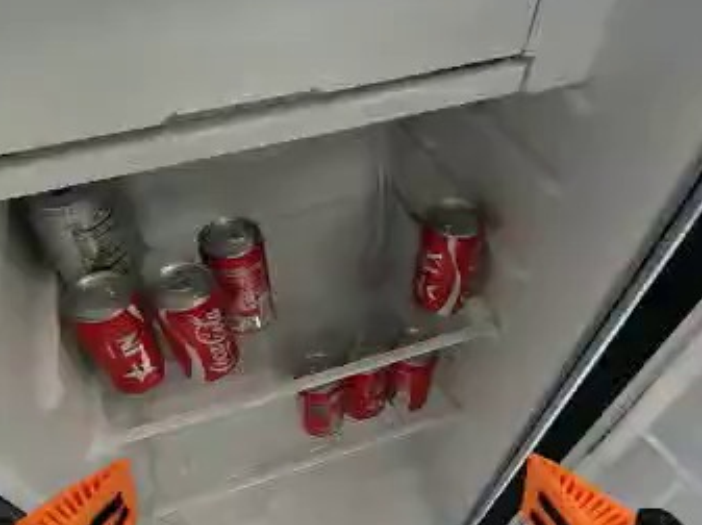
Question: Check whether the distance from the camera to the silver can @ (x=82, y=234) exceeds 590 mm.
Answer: no

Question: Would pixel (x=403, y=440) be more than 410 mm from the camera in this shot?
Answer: yes

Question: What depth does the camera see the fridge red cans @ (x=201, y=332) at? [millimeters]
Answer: 396 mm

